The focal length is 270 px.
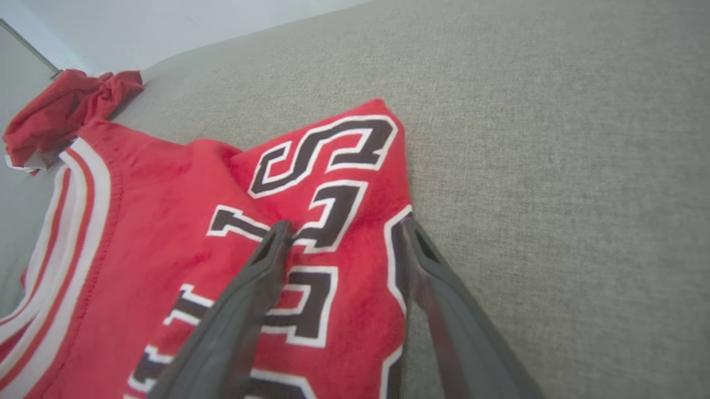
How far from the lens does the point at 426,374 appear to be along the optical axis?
82mm
